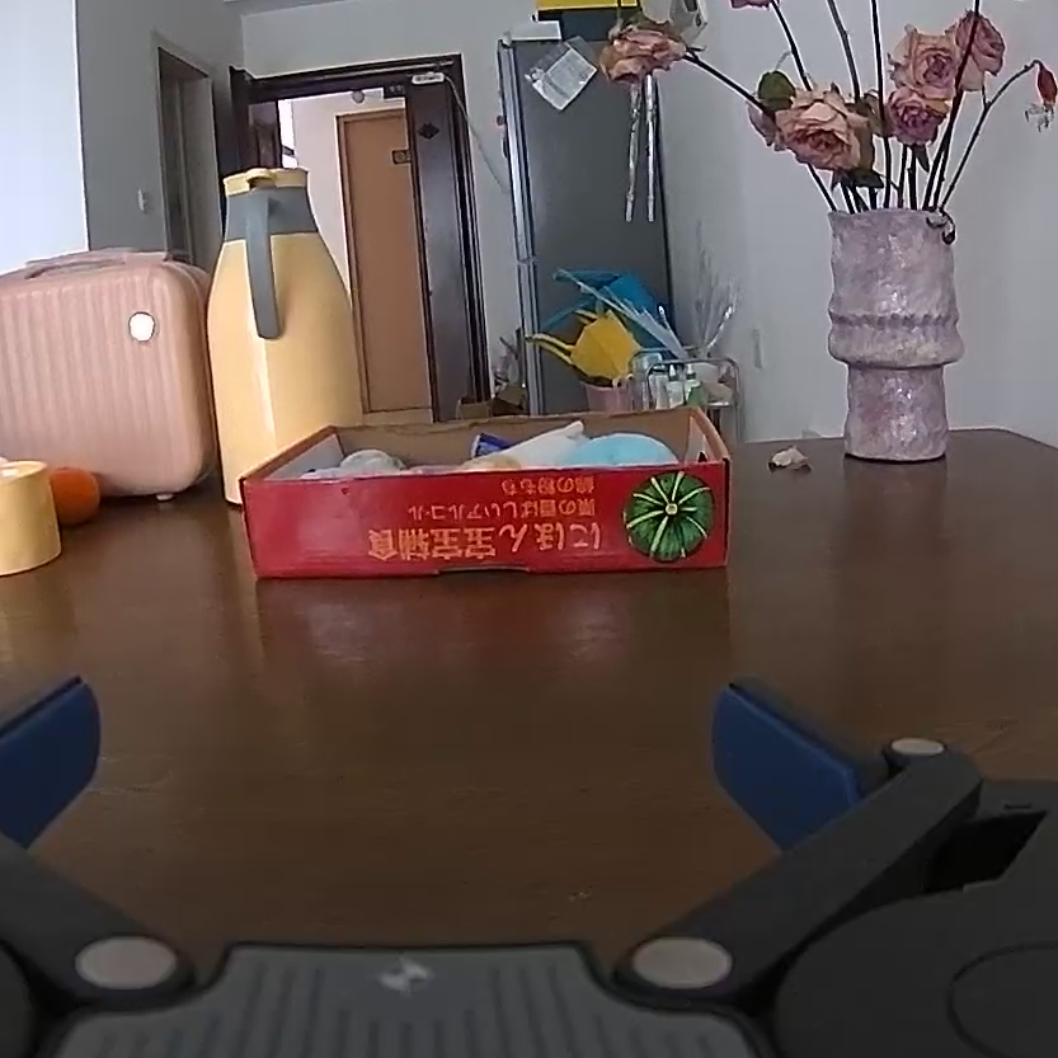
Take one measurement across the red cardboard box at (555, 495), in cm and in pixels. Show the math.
Real size ≈ 32.4 cm
Edges: (245, 512), (728, 487)
Apparent size = √((728 − 245)² + (512 − 487)²) = 484 px
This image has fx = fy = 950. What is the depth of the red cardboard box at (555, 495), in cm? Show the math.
Depth = focal length × real size ÷ apparent size = 950 × 32.4 ÷ 484 = 63.6 cm
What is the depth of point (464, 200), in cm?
506.9
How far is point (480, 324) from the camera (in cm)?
519.5
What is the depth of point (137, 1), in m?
3.444
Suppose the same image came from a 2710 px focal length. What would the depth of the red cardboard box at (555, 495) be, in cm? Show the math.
Depth = focal length × real size ÷ apparent size = 2710 × 32.4 ÷ 484 = 181.4 cm
